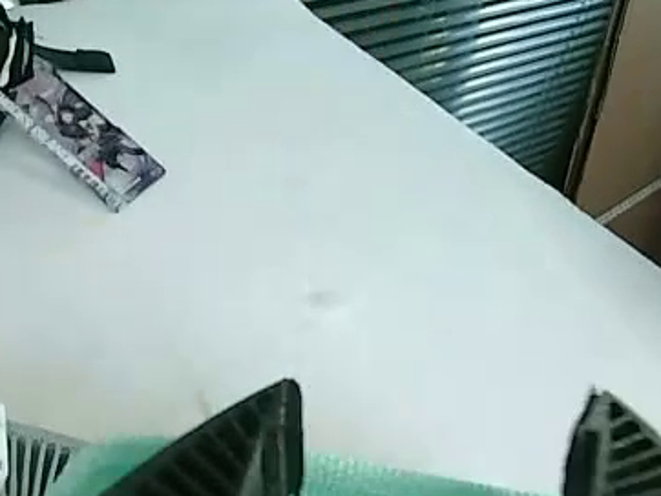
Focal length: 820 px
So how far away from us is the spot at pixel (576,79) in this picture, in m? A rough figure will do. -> approx. 1.31 metres
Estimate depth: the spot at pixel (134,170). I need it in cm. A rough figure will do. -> approx. 51 centimetres
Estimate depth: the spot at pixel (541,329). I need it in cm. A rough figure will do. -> approx. 48 centimetres
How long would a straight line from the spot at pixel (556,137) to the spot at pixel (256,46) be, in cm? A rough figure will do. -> approx. 83 centimetres
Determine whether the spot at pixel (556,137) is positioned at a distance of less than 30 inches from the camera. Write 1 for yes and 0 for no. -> 0
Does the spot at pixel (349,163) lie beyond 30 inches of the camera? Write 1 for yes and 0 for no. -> 0
